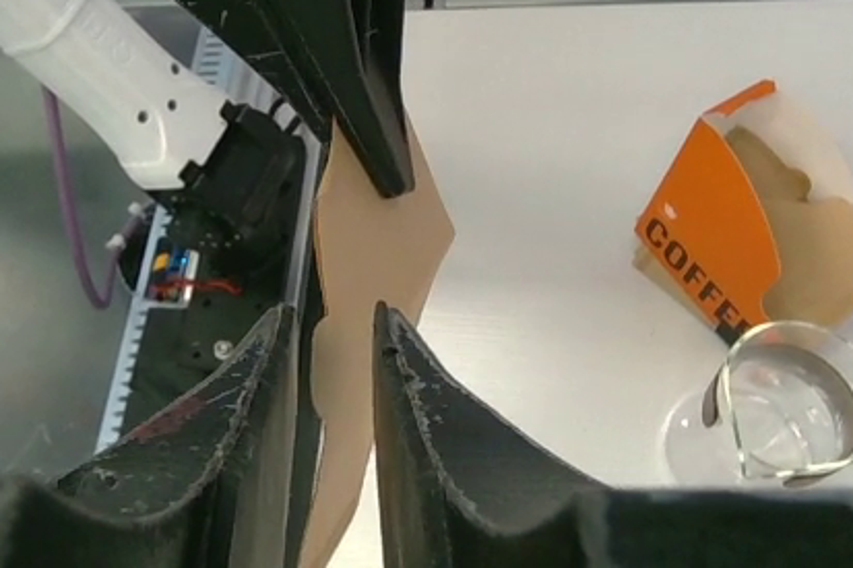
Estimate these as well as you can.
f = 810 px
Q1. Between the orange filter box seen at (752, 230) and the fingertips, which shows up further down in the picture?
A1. the fingertips

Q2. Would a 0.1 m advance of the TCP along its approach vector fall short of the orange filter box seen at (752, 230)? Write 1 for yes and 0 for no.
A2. 1

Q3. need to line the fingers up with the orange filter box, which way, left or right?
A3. right

